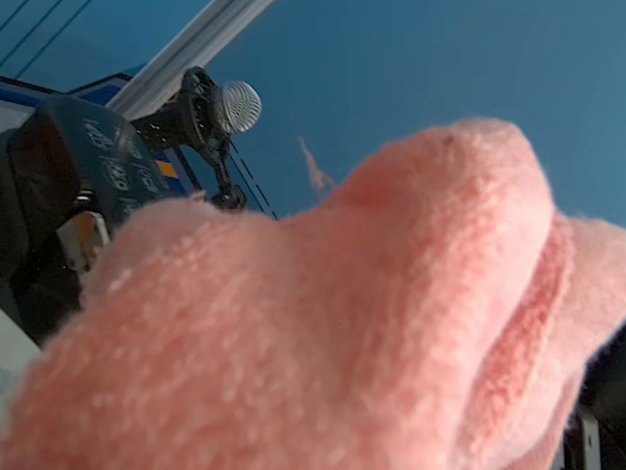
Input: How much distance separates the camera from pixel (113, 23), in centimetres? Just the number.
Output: 78.4
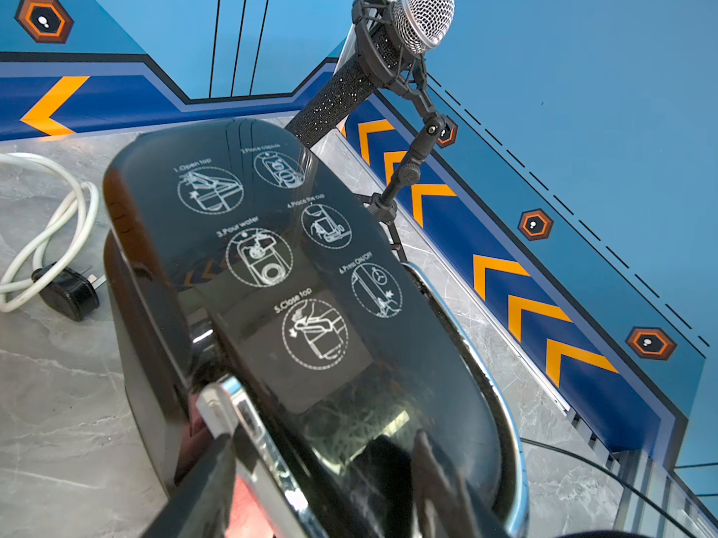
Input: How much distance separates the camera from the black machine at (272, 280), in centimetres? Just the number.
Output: 11.3
